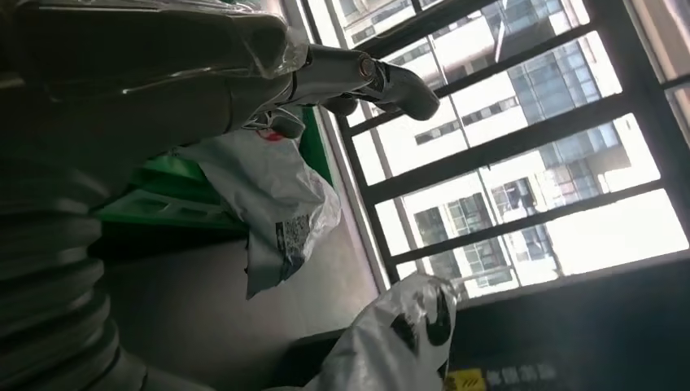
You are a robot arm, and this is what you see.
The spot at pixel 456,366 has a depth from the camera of 342 millimetres.
